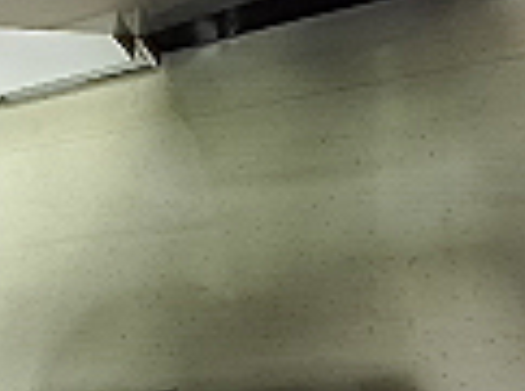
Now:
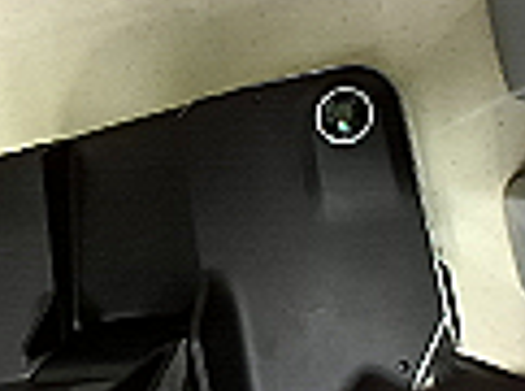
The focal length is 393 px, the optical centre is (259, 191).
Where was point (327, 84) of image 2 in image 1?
out of view
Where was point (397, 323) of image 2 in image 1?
out of view
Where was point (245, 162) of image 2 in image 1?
out of view
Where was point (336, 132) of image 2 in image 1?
out of view
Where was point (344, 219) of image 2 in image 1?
out of view
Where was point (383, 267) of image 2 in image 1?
out of view
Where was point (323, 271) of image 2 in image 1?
out of view
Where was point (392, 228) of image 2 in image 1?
out of view
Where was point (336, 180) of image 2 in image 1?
out of view
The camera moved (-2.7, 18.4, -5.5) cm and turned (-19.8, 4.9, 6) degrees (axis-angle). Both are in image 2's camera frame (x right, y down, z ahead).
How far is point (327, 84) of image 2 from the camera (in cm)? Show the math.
Match in image 1: out of view, so can't triangulate
Depth by eye ≈ 37.2 cm
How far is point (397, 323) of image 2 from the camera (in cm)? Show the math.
Match in image 1: out of view, so can't triangulate
Depth by eye ≈ 35.9 cm
